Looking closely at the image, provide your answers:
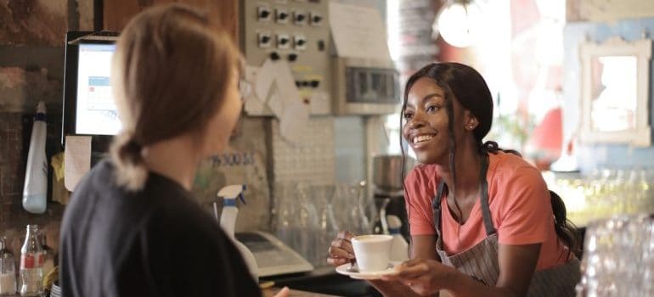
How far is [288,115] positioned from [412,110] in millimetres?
1817

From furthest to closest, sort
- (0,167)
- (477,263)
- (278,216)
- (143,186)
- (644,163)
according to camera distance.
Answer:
(644,163)
(278,216)
(0,167)
(477,263)
(143,186)

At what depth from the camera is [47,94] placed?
3.36 m

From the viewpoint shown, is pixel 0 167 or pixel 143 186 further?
pixel 0 167

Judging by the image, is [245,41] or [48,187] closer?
[48,187]

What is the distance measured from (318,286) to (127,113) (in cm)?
233

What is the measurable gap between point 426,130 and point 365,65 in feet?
7.46

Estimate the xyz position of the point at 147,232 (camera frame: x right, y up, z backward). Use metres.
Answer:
(-0.27, -0.13, -1.25)

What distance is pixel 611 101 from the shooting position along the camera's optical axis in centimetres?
601

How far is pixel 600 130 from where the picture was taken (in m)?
6.08

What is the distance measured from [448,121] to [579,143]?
13.2ft

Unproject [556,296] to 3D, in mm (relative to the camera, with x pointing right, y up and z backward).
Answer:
(696, -449, -2506)

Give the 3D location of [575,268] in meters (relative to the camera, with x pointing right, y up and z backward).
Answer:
(0.78, -0.38, -2.58)

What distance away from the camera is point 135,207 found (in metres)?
1.28

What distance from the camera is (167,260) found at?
4.11 feet

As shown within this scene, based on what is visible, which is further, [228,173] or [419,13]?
[419,13]

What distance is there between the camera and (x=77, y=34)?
309cm

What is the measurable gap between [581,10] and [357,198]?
2877 mm

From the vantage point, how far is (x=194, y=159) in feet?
4.50

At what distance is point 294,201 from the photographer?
13.1 ft

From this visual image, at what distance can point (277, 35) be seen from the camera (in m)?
4.29

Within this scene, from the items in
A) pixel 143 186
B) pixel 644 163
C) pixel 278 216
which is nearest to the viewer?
pixel 143 186

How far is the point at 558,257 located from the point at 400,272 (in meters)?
0.63
